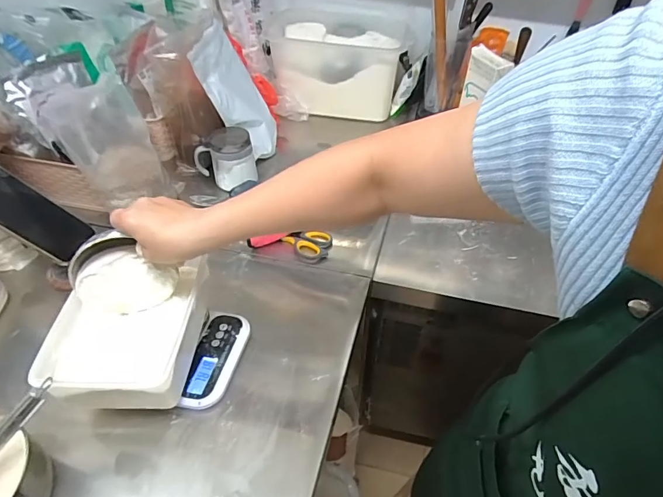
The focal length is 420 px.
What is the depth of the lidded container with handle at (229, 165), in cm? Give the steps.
Opposite edges: (230, 126), (229, 195)
Actual size ≈ 14.3 cm
Apparent size = √((230 - 229)² + (195 - 126)²) = 69 px
Distance = focal length × actual size / apparent size = 420 × 14.3 / 69 = 87.0 cm
